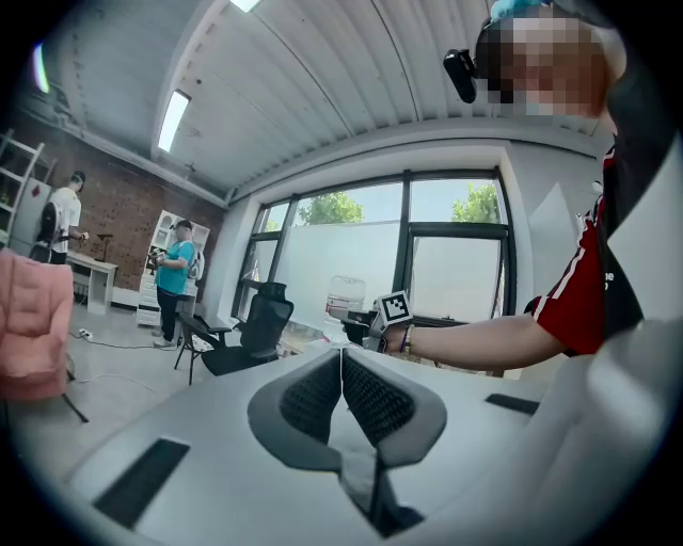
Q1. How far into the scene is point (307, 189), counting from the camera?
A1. Approx. 244.0 cm.

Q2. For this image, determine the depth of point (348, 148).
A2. Approx. 164.3 cm.

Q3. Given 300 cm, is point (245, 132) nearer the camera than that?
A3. Yes.

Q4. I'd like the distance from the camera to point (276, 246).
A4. Approx. 242.1 cm.

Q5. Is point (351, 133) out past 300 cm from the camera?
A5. No.

